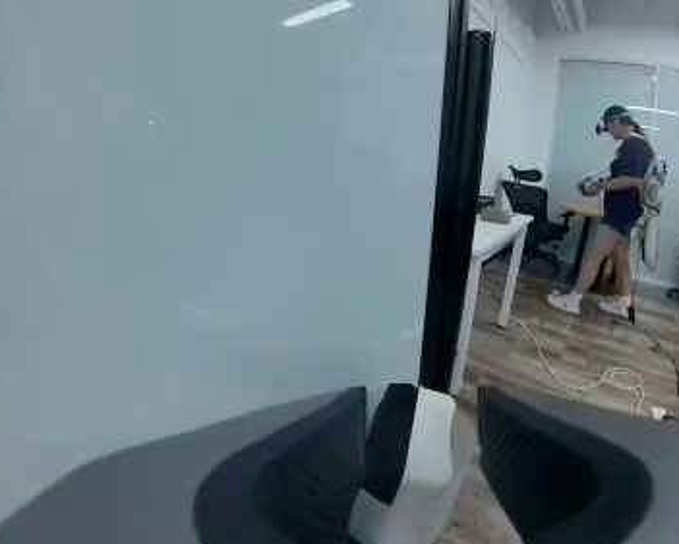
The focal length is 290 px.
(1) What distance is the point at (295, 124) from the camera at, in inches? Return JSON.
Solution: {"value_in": 3.6}
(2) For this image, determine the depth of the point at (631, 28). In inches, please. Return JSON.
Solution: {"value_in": 55.9}
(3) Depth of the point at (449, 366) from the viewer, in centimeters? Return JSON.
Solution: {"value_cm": 23.2}
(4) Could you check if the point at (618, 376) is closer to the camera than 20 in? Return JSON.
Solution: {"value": false}
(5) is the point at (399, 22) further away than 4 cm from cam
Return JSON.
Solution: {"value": true}
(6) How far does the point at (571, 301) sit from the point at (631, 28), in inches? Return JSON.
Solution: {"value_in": 119.9}
